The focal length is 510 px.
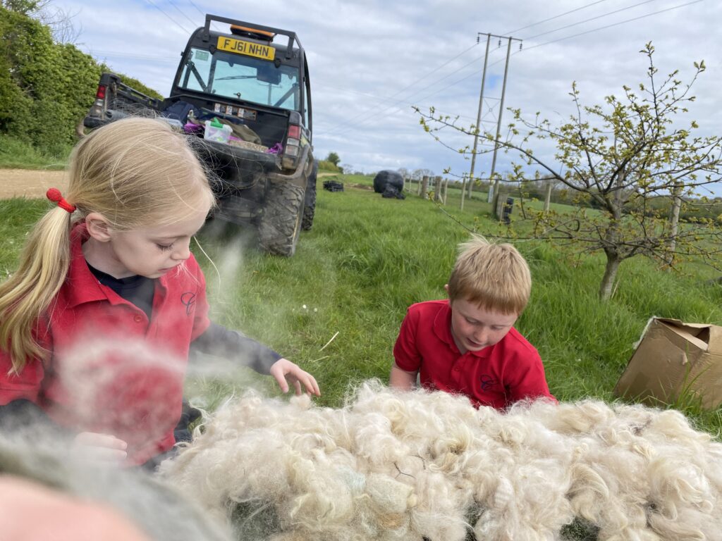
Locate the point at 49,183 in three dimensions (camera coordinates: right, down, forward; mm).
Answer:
(-5350, -1496, 8812)

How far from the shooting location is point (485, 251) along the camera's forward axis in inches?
89.3

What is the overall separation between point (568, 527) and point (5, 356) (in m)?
1.40

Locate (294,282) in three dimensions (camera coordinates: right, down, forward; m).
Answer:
(-0.60, 0.11, 4.63)

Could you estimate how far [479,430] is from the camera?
128cm

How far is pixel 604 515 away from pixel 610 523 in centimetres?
2

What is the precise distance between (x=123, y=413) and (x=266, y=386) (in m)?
1.28

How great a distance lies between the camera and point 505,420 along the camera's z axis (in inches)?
51.4

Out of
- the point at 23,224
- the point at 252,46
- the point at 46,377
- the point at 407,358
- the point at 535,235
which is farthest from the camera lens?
the point at 252,46

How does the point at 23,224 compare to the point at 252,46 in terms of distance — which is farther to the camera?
the point at 252,46

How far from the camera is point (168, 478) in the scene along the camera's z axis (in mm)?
1155

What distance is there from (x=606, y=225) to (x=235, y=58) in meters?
4.91

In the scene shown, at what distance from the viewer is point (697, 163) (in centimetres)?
338

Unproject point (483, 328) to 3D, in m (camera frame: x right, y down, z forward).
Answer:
(0.50, 0.24, 2.10)

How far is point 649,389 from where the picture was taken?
278 centimetres

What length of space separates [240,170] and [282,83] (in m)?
1.87

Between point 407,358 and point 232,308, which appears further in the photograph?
point 232,308

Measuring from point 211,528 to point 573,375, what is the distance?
9.19 ft

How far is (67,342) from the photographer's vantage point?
142 cm

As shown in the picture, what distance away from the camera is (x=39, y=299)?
1363 mm

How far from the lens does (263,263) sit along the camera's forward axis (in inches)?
196

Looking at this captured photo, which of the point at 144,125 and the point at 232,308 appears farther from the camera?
the point at 232,308

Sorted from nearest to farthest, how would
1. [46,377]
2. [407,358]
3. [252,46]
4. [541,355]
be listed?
[46,377]
[407,358]
[541,355]
[252,46]
